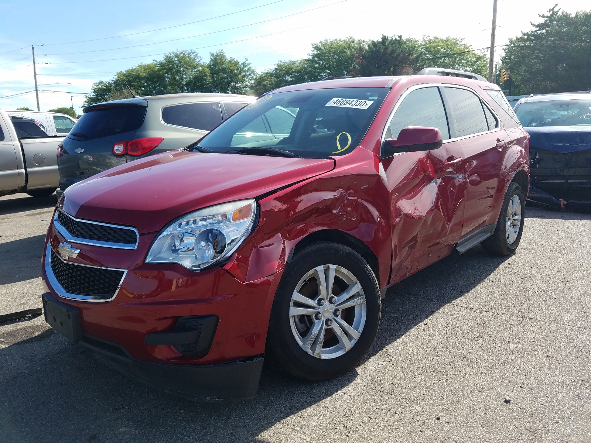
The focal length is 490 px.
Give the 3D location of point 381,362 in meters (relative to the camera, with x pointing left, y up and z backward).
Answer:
(-0.53, -0.88, -3.04)

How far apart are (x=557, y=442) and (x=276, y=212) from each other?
1697 millimetres

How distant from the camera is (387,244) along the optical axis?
10.1 ft

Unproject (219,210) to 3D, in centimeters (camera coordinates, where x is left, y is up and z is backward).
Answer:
(36, 5, -234)

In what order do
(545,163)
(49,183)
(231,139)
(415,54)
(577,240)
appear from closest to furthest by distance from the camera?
1. (231,139)
2. (577,240)
3. (545,163)
4. (49,183)
5. (415,54)

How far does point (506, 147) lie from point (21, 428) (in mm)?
4461

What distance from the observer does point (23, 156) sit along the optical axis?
29.3 ft

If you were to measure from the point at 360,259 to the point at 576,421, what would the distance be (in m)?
1.33

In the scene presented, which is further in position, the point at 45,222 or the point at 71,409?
the point at 45,222

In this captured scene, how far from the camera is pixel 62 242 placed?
2602 millimetres

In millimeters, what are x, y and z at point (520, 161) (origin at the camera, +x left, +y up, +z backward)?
(-2324, 620, -5059)

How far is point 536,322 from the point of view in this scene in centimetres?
359

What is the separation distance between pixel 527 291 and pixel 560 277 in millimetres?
590

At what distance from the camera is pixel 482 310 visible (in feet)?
12.6

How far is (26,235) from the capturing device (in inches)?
268

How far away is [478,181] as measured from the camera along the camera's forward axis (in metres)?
4.20

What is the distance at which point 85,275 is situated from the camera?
2420mm

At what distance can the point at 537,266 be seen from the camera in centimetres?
489

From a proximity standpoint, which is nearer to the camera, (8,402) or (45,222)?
(8,402)

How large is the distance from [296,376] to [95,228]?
4.29 ft

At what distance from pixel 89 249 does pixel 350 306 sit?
57.3 inches

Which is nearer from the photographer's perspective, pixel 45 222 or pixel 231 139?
pixel 231 139

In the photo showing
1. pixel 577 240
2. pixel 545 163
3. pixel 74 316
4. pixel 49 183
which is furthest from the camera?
pixel 49 183
